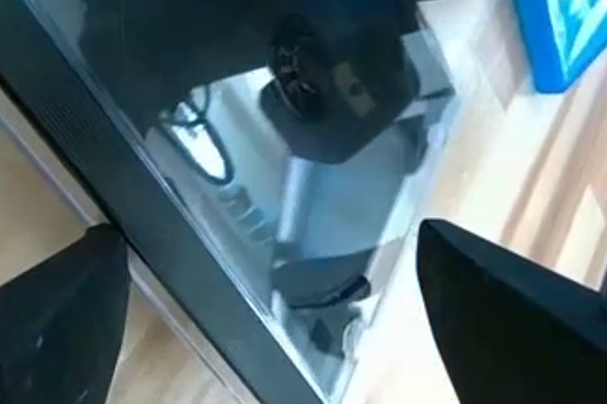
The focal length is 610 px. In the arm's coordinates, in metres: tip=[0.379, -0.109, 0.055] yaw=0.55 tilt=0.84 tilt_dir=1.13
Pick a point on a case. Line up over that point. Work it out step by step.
Case: at (194, 53)
Spot straight below the gripper: (205, 243)
Offset right in the picture ≈ -0.002 m
Offset up in the picture ≈ 0.040 m
Picture right, in the arm's axes = (cos(yaw), sin(yaw)) = (cos(0.55), sin(0.55)) = (0.853, 0.523)
Picture up, in the arm's axes = (-sin(yaw), cos(yaw)) = (-0.523, 0.853)
Move = offset right × picture right + offset up × picture up = -0.002 × (0.853, 0.523) + 0.040 × (-0.523, 0.853) = (-0.023, 0.033) m
Goal = tip + move = (0.379, -0.109) + (-0.023, 0.033) = (0.356, -0.076) m
Length of the move = √((-0.023)² + 0.033²) = 0.040 m
Already lined up (within 0.02 m)? 0.040 ≥ 0.02, so no
